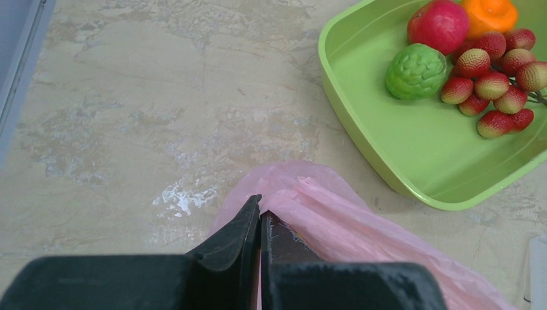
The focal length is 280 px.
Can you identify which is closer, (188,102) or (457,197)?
(457,197)

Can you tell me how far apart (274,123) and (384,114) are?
161 mm

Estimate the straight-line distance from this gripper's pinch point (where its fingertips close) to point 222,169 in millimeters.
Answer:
223

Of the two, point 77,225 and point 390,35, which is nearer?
point 77,225

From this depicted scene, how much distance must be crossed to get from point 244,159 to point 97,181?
0.184 m

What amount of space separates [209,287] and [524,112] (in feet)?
1.638

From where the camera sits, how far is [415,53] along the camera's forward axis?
35.3cm

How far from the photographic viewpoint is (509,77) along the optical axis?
1.257 ft

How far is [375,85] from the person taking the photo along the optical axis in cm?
41.1

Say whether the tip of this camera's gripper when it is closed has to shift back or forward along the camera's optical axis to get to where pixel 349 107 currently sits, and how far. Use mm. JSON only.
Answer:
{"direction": "forward", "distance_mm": 164}

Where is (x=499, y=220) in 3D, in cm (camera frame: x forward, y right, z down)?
(37.9, 30.7, 8.7)

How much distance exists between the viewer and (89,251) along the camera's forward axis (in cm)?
32.2

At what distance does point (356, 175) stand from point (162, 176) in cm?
25.5

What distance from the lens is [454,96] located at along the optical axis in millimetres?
380

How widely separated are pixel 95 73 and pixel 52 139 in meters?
0.103

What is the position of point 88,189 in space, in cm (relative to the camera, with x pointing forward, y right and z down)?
(33.9, -23.4, 4.0)

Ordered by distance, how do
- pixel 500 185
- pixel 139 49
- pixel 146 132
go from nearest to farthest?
pixel 500 185, pixel 146 132, pixel 139 49

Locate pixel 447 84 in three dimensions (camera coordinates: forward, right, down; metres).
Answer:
(0.388, 0.240, -0.103)

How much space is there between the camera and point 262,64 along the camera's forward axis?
40.7 cm

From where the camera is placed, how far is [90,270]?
3.1cm

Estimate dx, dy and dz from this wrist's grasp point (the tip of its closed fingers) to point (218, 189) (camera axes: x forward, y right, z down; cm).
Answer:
(20.6, -6.8, 1.7)

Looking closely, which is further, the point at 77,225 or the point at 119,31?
the point at 119,31

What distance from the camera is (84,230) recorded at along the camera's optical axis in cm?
32.7

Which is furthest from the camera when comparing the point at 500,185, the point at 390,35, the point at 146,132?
the point at 390,35

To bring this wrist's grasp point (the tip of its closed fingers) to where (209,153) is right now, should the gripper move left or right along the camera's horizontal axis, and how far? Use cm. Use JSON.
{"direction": "left", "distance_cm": 8.2}

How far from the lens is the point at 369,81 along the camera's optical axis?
1.352 feet

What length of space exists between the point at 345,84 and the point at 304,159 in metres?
0.131
